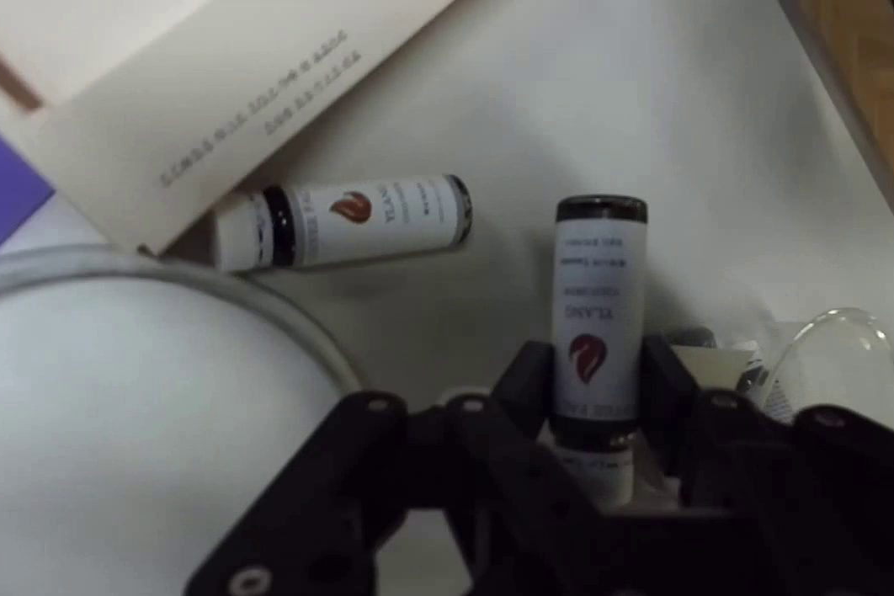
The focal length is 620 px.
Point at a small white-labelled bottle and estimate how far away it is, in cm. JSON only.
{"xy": [286, 226], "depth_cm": 17.1}
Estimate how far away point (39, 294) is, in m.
0.159
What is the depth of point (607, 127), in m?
0.262
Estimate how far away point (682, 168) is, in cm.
28.9
